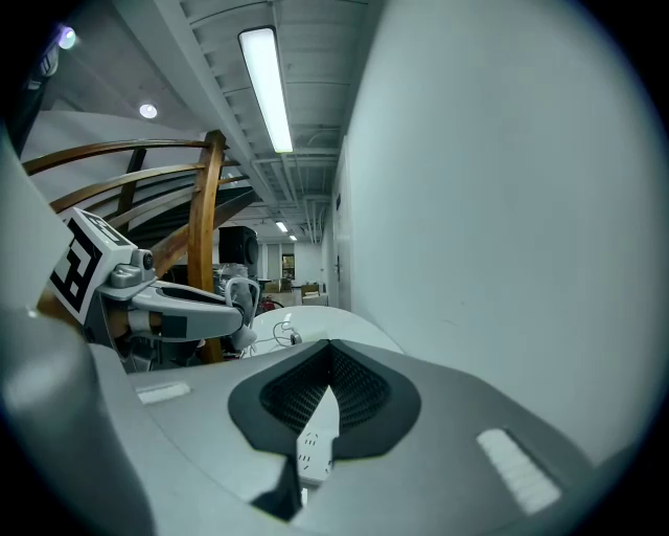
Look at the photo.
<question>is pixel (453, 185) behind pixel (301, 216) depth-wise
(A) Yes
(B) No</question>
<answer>B</answer>
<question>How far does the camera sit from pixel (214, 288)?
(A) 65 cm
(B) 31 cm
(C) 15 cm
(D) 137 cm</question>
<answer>D</answer>
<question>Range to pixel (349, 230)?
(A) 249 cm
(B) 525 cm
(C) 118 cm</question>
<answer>C</answer>
